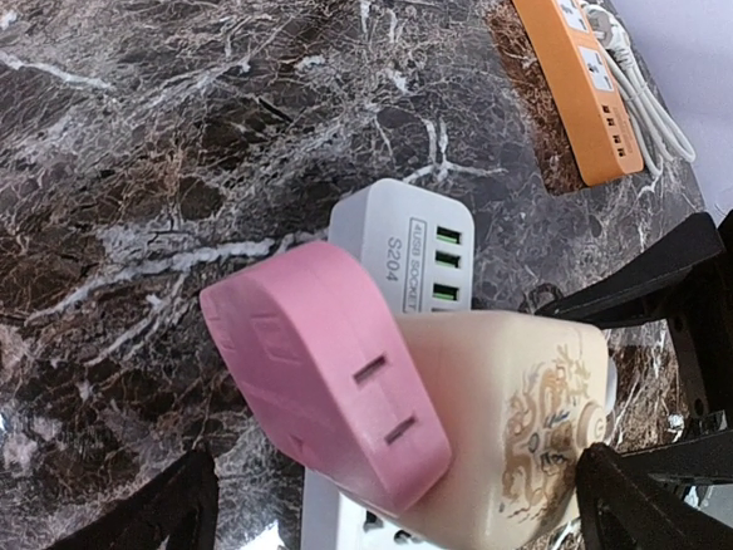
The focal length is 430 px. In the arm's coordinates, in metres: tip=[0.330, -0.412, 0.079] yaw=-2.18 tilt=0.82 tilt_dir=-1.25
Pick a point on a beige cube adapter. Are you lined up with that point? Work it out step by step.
Beige cube adapter: pixel (515, 381)
Spot straight below the gripper: (401, 478)
Offset right in the image ≈ 0.011 m
Offset up in the image ≈ 0.025 m
Image right, in the arm's axes = (cos(yaw), sin(yaw)) = (cos(-2.18), sin(-2.18)) = (-0.572, -0.820)
Image up, in the arm's axes = (-sin(yaw), cos(yaw)) = (0.820, -0.572)
Move = offset right * image right + offset up * image up = 0.011 * (-0.572, -0.820) + 0.025 * (0.820, -0.572) = (0.014, -0.023) m
New position = tip + move = (0.330, -0.412) + (0.014, -0.023) = (0.344, -0.435) m
Length of the move = sqrt(0.014^2 + (-0.023)^2) = 0.027 m
Lined up (within 0.02 m)? 0.027 >= 0.02, so no
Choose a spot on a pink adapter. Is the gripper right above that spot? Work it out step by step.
Pink adapter: pixel (303, 327)
Spot straight below the gripper: (401, 478)
Offset right in the image ≈ -0.032 m
Offset up in the image ≈ 0.035 m
Image right, in the arm's axes = (cos(yaw), sin(yaw)) = (cos(-2.18), sin(-2.18)) = (-0.572, -0.820)
Image up, in the arm's axes = (-sin(yaw), cos(yaw)) = (0.820, -0.572)
Move = offset right * image right + offset up * image up = -0.032 * (-0.572, -0.820) + 0.035 * (0.820, -0.572) = (0.047, 0.006) m
New position = tip + move = (0.330, -0.412) + (0.047, 0.006) = (0.377, -0.406) m
Length of the move = sqrt(0.047^2 + 0.006^2) = 0.047 m
Lined up (within 0.02 m)? 0.047 >= 0.02, so no
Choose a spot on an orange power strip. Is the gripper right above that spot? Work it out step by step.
Orange power strip: pixel (567, 48)
Spot straight below the gripper: (401, 478)
Offset right in the image ≈ 0.166 m
Offset up in the image ≈ 0.220 m
Image right, in the arm's axes = (cos(yaw), sin(yaw)) = (cos(-2.18), sin(-2.18)) = (-0.572, -0.820)
Image up, in the arm's axes = (-sin(yaw), cos(yaw)) = (0.820, -0.572)
Move = offset right * image right + offset up * image up = 0.166 * (-0.572, -0.820) + 0.220 * (0.820, -0.572) = (0.085, -0.262) m
New position = tip + move = (0.330, -0.412) + (0.085, -0.262) = (0.415, -0.674) m
Length of the move = sqrt(0.085^2 + (-0.262)^2) = 0.275 m
Lined up (within 0.02 m)? 0.275 >= 0.02, so no
